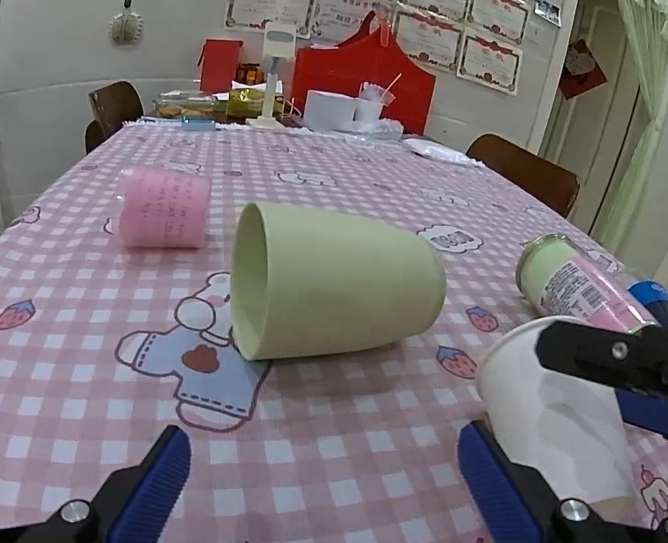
### Depth of the spot at 508,49 from the viewer?
1.275 m

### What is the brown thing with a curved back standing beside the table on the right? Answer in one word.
Chair

### Who's farther from the camera here, the pink cup @ 164,208 or the pale green cup @ 333,283?
the pink cup

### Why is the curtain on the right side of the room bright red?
The curtain on the right is actually light green, not red.

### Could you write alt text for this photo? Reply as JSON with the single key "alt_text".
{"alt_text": "A robot gripper's view of a table with a pink checked tablecloth, with cups and containers on it and certificates on the wall behind."}

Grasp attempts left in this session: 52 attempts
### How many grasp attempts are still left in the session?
52 attempts

